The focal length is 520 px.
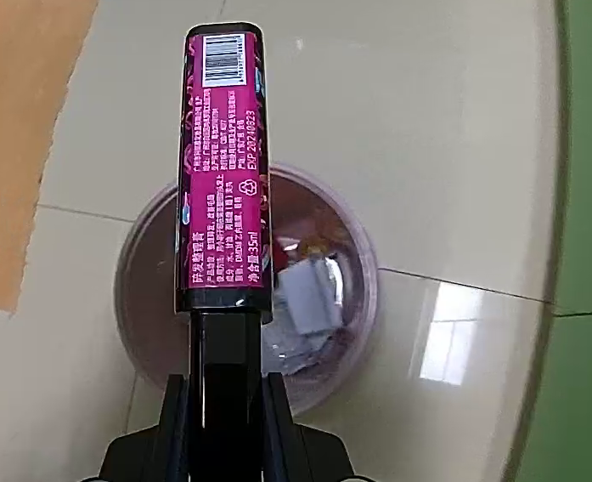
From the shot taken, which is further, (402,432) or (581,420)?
(402,432)

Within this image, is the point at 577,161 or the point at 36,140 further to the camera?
the point at 36,140

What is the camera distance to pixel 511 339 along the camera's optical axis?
56.6 centimetres

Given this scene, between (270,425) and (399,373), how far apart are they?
50.3 cm

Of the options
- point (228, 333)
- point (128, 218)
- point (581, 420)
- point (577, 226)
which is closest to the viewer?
point (228, 333)

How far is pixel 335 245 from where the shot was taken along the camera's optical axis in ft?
1.66

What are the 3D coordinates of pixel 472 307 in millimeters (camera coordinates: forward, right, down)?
(577, 206, 74)

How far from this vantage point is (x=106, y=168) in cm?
64.9

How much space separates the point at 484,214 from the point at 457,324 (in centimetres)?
13.2

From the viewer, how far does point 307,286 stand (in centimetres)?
51.7

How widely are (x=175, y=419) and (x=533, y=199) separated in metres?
0.59

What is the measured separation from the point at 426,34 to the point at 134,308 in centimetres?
49.9

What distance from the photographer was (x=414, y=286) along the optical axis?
23.13 inches

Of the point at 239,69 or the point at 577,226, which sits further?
the point at 577,226

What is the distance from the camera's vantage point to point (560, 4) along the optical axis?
2.045 feet

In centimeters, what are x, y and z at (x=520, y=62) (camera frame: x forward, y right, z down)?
(61.6, 30.1, -23.5)

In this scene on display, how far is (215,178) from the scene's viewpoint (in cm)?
12.0

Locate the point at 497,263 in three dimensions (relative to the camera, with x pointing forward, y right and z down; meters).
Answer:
(0.581, 0.238, 0.024)

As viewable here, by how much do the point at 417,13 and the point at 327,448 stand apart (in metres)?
0.67

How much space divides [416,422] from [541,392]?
5.84 inches

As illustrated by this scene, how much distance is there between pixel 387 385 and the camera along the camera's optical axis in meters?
0.57

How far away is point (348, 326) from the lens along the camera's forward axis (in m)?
0.49

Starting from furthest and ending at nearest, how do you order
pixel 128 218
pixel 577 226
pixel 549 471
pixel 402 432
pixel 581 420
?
1. pixel 128 218
2. pixel 402 432
3. pixel 577 226
4. pixel 549 471
5. pixel 581 420
